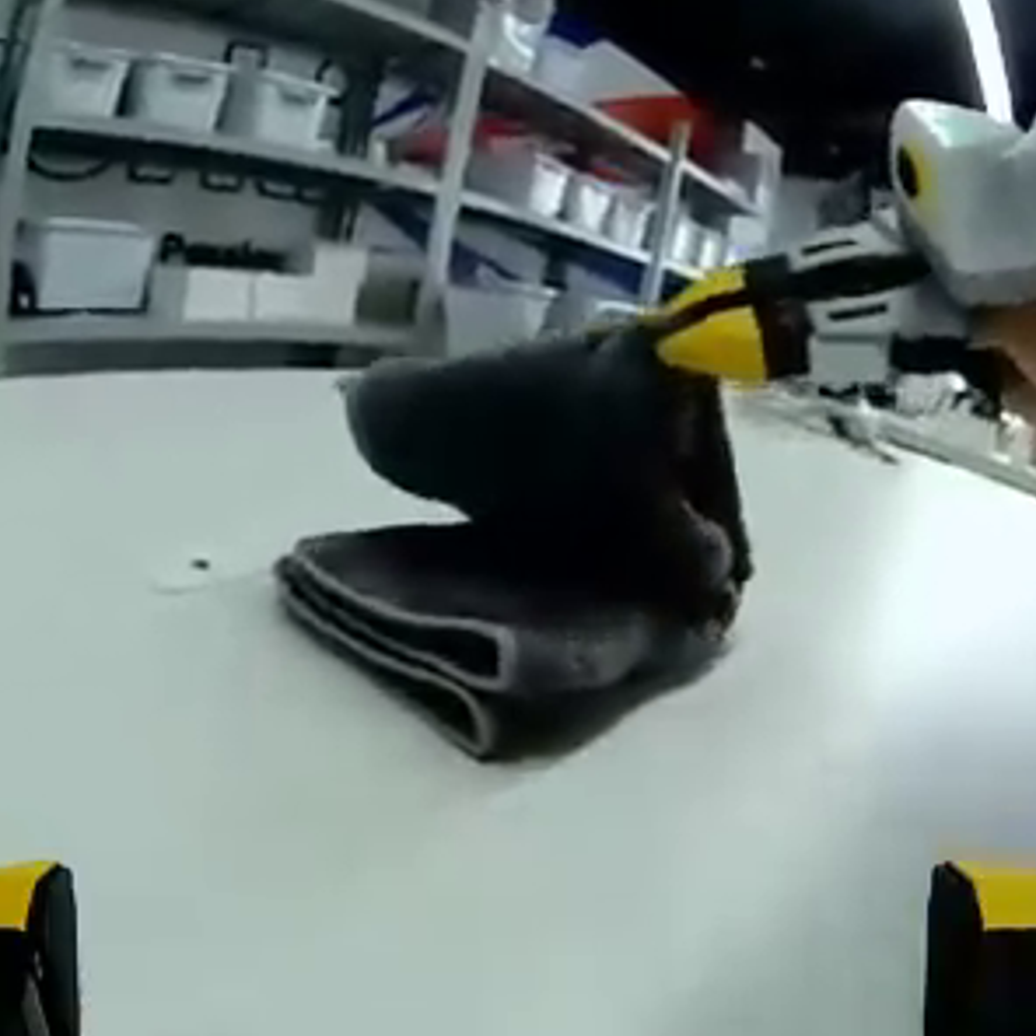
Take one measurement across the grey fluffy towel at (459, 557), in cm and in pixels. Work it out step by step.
True size ≈ 21.9 cm
Edges: (282, 583), (739, 517)
Size in pixels = sqrt((739 - 282)^2 + (583 - 517)^2) = 462 px
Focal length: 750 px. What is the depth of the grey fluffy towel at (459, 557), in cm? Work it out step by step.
Depth = focal length * true size / size in pixels = 750 * 21.9 / 462 = 35.6 cm
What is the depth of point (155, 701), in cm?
25.1
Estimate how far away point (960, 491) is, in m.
1.27
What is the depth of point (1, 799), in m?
0.18
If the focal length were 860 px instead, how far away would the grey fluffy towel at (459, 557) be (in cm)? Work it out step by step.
Depth = focal length * true size / size in pixels = 860 * 21.9 / 462 = 40.8 cm
